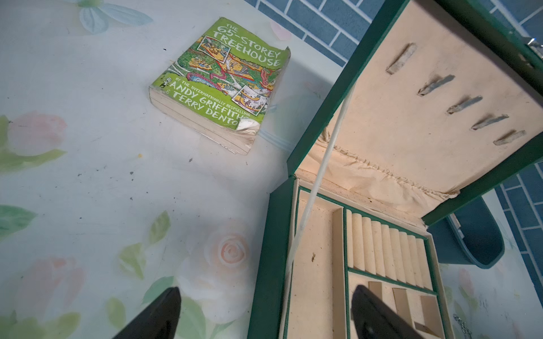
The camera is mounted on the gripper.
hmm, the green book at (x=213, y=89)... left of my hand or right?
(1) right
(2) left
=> (2) left
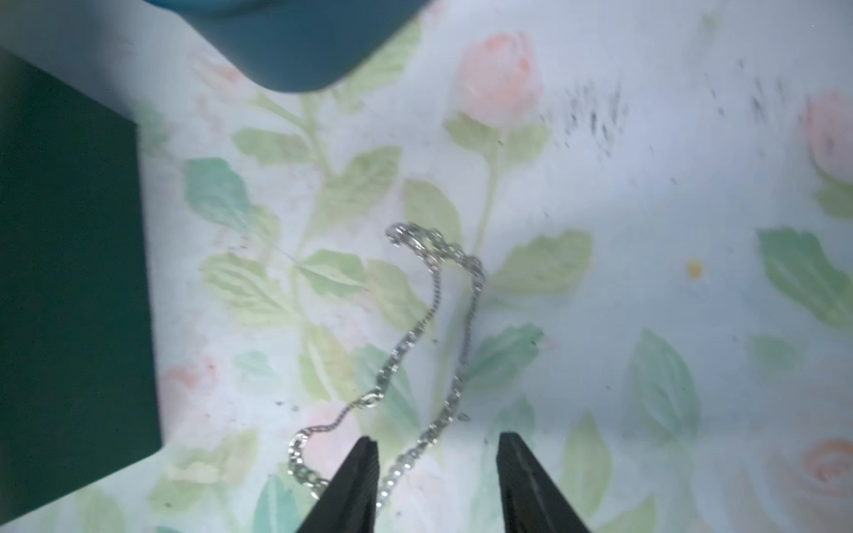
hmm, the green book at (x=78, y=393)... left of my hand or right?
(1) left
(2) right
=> (1) left
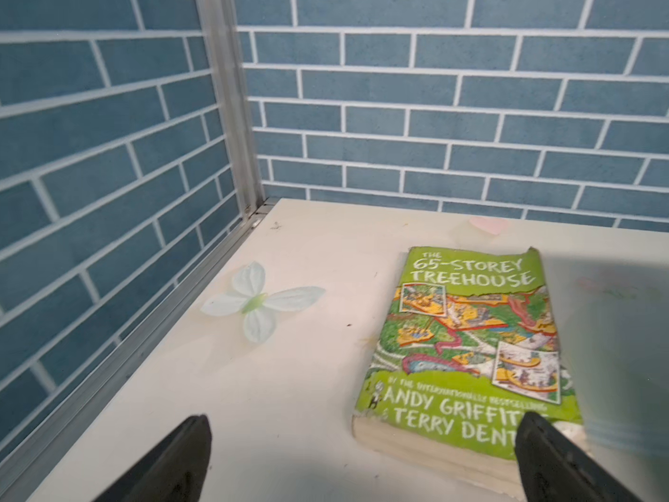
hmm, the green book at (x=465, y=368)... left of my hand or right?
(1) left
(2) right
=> (2) right
